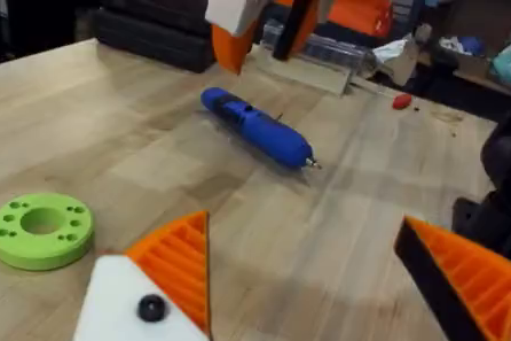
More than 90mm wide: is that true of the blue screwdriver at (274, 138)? No.
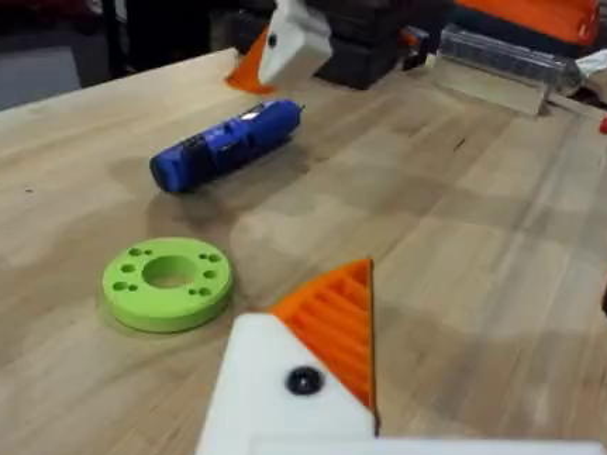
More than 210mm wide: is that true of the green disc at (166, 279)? No.
